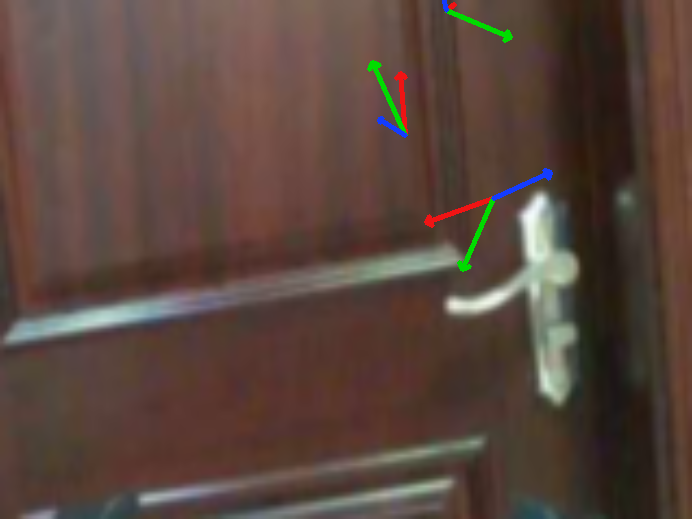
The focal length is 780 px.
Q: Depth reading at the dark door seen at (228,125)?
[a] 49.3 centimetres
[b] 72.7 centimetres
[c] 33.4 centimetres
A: b
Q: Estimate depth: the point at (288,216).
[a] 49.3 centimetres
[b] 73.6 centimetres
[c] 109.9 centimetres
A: b
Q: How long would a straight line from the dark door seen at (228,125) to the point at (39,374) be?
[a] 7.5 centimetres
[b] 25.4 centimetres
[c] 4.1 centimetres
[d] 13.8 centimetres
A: b
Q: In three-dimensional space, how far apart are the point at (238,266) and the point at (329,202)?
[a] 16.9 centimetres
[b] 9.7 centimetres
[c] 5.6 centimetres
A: b
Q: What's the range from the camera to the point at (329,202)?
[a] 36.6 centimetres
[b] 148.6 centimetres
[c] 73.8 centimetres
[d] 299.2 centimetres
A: c
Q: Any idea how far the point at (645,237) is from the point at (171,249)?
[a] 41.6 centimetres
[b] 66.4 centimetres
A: a
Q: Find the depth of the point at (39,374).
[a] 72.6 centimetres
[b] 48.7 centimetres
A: a
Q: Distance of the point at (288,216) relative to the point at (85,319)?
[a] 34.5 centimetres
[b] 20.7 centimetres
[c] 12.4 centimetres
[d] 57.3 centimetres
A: b
